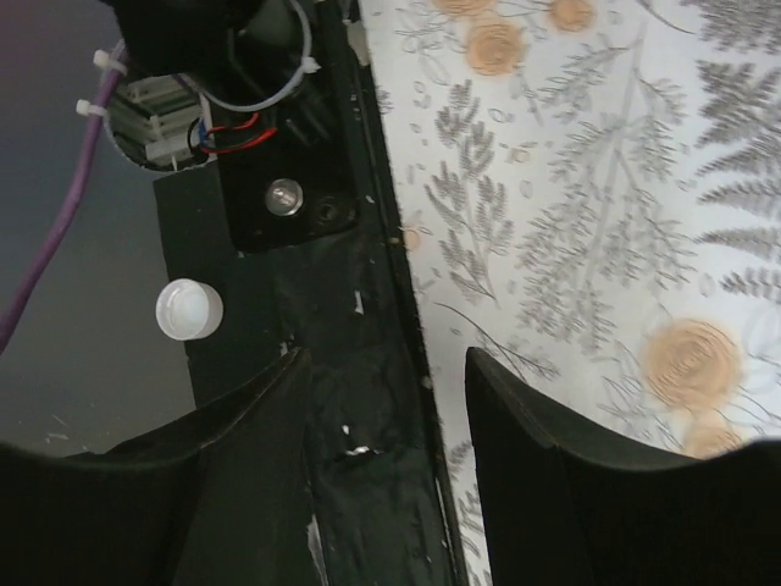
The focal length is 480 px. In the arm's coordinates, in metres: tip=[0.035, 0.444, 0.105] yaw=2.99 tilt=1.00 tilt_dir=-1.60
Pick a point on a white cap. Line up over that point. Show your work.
White cap: at (188, 310)
Where the gripper would land: (424, 358)
Offset right in the image ~ -0.118 m
Offset up in the image ~ 0.023 m
Image right, in the arm's axes = (cos(yaw), sin(yaw)) = (cos(2.99), sin(2.99)) = (-0.989, 0.151)
Image up, in the arm's axes = (-sin(yaw), cos(yaw)) = (-0.151, -0.989)
Move = offset right * image right + offset up * image up = -0.118 * (-0.989, 0.151) + 0.023 * (-0.151, -0.989) = (0.113, -0.041) m
Target = tip + move = (0.035, 0.444) + (0.113, -0.041) = (0.148, 0.403) m
Length of the move = sqrt(0.113**2 + (-0.041)**2) = 0.120 m
Lined up to begin with (within 0.02 m)? 0.120 >= 0.02, so no
